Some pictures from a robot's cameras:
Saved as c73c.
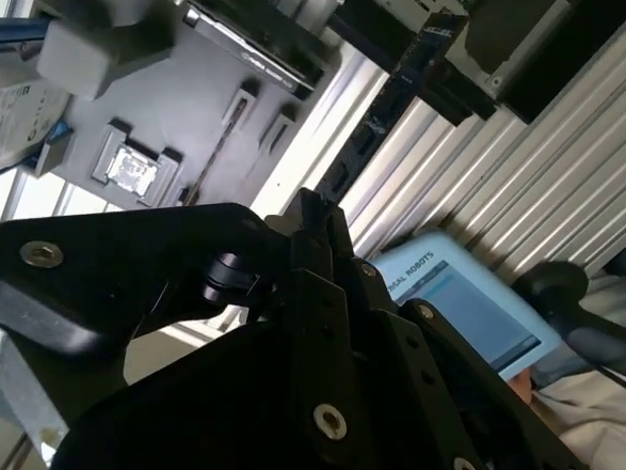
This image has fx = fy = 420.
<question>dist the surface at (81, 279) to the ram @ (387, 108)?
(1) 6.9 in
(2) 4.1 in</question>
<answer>2</answer>
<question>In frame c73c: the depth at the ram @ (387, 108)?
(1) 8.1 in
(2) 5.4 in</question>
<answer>2</answer>
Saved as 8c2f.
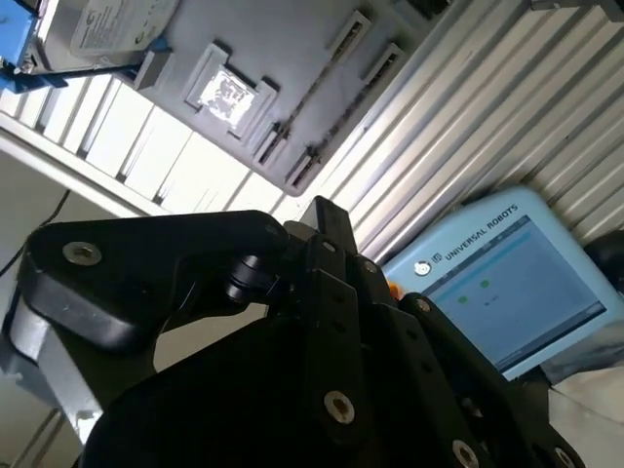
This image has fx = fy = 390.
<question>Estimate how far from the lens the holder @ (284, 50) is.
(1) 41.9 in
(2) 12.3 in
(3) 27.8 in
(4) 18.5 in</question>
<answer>2</answer>
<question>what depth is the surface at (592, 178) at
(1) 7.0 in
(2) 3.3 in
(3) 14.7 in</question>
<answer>3</answer>
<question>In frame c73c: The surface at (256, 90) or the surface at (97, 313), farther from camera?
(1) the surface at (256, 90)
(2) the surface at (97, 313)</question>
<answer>1</answer>
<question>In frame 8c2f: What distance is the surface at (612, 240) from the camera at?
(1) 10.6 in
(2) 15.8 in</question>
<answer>2</answer>
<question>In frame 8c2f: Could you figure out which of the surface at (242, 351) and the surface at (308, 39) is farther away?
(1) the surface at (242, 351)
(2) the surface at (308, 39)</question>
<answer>2</answer>
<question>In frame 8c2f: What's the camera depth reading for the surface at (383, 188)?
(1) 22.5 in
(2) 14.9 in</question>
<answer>2</answer>
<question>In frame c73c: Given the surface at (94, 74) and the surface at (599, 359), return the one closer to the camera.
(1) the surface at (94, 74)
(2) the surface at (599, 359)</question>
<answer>1</answer>
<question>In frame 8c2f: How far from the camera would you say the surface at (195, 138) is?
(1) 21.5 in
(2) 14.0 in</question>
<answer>2</answer>
